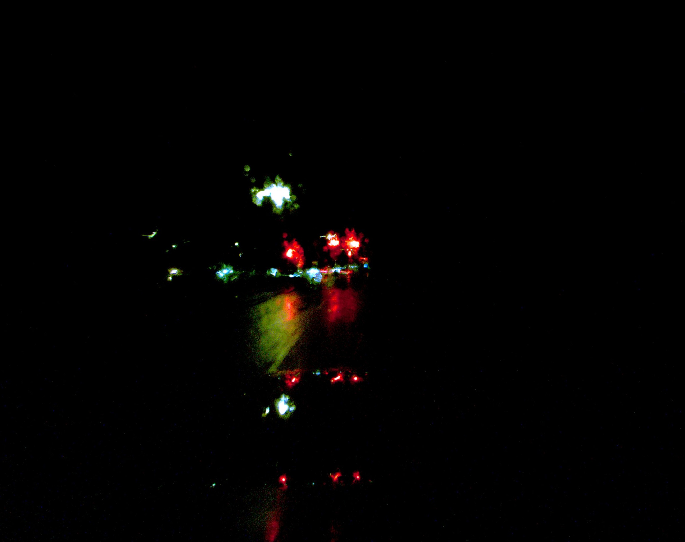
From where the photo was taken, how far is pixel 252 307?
34.2 ft

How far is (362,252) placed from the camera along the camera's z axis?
153 feet

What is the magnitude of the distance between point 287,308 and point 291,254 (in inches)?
1007

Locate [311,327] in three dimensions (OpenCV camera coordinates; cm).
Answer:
(-97, 155, 689)

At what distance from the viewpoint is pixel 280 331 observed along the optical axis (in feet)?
21.0

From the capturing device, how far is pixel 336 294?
51.6ft

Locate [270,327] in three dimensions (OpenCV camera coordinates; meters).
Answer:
(-2.04, 1.52, 6.77)

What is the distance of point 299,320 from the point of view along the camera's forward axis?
24.7 feet

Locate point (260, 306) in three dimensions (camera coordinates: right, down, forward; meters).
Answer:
(-3.57, 1.49, 10.51)

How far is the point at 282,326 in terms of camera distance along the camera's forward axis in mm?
6801

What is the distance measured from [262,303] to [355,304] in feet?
13.7

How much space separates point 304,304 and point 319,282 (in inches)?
1780

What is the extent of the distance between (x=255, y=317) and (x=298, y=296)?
6335 millimetres

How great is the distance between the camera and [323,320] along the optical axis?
7663 mm

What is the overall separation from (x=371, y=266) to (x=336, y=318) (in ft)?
128

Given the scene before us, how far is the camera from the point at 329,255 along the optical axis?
56384 mm

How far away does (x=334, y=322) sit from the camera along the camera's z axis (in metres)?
7.49
